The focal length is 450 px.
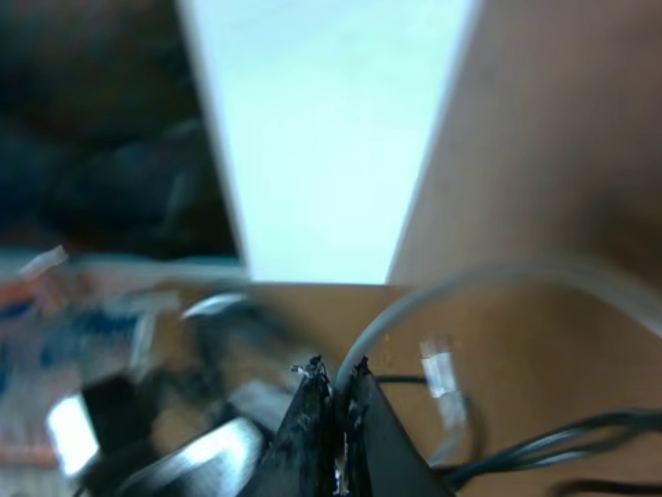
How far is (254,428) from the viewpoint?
0.632 ft

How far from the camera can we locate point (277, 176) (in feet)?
2.728

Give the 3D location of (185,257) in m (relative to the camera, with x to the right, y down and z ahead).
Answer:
(-0.394, 0.024, 1.205)

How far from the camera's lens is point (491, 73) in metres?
0.485

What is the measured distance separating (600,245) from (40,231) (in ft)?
4.433

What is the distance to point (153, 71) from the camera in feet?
3.995

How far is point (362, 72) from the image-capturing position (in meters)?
0.634

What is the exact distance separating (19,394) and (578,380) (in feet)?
3.743

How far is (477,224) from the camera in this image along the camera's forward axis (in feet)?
1.679

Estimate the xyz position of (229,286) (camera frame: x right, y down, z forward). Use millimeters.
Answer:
(-266, 99, 1172)

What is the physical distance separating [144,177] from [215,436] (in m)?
1.292

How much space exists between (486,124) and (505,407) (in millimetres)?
298

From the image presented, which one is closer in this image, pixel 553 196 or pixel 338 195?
pixel 553 196

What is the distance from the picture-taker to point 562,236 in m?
0.344

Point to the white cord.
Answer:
(509, 269)

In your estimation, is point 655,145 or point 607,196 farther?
point 607,196

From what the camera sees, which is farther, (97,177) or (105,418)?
(97,177)

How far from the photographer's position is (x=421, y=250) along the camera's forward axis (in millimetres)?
754
